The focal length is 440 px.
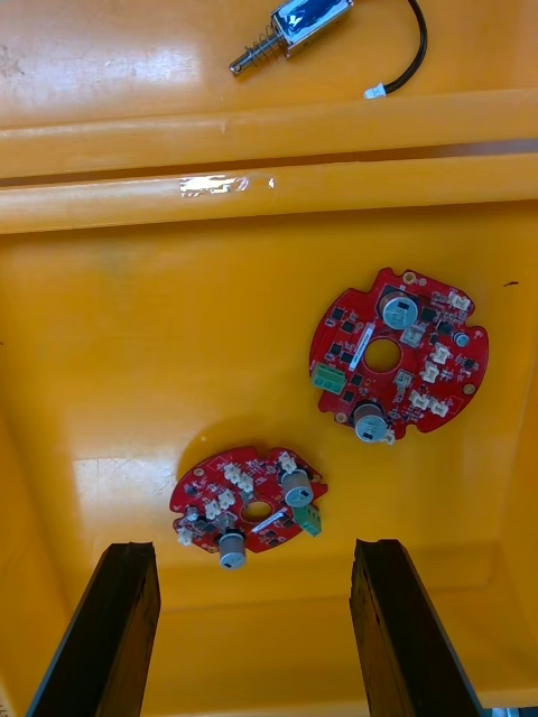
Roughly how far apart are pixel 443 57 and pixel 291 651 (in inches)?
13.49

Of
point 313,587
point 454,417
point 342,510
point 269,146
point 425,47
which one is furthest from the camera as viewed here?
point 313,587

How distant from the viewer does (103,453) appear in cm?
26.0

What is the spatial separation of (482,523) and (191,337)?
0.228 meters

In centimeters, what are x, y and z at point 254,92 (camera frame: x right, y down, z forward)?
(-0.1, -11.2, 19.2)

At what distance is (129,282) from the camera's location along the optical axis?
22.3cm

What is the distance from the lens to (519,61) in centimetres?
19.0

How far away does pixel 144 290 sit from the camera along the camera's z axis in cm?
22.4

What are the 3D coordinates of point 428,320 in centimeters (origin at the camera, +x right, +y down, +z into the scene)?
(8.6, -1.4, 22.2)

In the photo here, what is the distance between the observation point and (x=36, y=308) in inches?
8.91

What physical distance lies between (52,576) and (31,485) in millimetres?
71

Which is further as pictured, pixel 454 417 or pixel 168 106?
pixel 454 417

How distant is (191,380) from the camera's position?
244 millimetres

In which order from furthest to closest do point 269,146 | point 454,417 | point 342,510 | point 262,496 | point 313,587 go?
point 313,587, point 342,510, point 262,496, point 454,417, point 269,146

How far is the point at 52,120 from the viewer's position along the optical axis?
0.636ft

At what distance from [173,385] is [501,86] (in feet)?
0.701

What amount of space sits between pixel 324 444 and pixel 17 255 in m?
0.194

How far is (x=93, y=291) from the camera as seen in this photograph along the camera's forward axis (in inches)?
8.81

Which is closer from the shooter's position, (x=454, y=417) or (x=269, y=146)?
(x=269, y=146)

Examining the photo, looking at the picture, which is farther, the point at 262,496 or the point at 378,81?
the point at 262,496

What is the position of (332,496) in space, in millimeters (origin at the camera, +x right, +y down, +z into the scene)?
(46, 94, 276)

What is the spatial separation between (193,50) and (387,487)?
0.256m

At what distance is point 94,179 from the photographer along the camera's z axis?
0.476 feet
